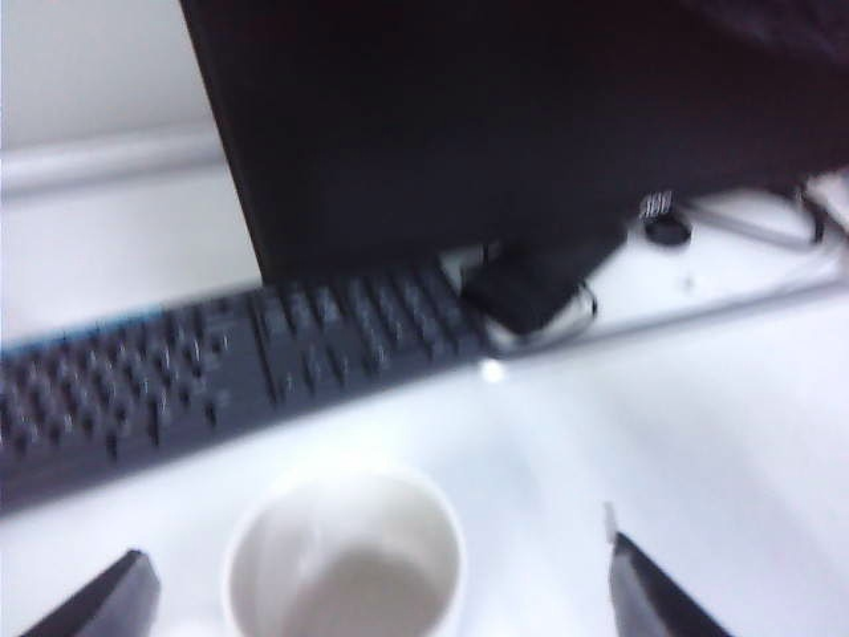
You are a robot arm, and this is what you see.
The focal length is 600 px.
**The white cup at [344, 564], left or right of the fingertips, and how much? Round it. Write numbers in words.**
three centimetres to the left

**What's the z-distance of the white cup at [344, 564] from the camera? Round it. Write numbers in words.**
twenty-eight centimetres

